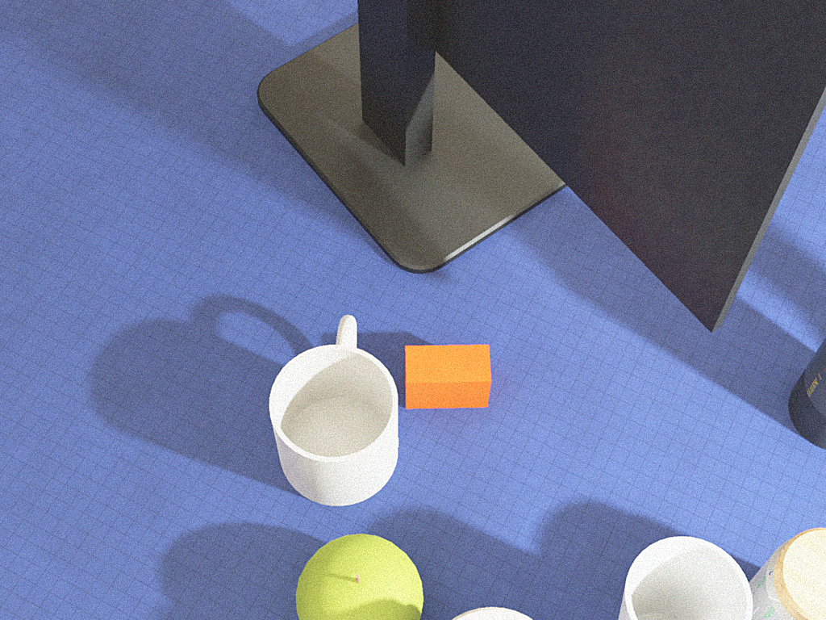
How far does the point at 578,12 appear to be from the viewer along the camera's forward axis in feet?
2.250

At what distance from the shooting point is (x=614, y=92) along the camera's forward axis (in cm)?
70.0

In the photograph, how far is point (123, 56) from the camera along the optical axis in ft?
3.315

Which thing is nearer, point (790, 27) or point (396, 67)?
point (790, 27)

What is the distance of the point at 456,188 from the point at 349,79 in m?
0.131

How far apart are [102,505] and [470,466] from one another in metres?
0.244

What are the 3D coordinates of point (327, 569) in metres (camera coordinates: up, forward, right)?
(-0.152, 0.741, -0.050)

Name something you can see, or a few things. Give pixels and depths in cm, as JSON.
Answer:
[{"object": "mug", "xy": [335, 421], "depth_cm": 85.4}]

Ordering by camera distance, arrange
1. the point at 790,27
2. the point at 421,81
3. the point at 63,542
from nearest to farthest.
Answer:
the point at 790,27
the point at 63,542
the point at 421,81

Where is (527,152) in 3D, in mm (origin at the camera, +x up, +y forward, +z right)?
(119, 956, 86)

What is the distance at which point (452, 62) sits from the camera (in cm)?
84.8

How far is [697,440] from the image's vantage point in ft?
2.804

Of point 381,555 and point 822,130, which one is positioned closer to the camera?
point 381,555

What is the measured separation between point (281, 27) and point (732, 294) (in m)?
0.475

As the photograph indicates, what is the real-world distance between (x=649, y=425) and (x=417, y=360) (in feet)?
0.546

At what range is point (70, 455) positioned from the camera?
2.773 ft

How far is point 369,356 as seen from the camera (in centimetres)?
79.7

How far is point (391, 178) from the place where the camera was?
0.944 meters
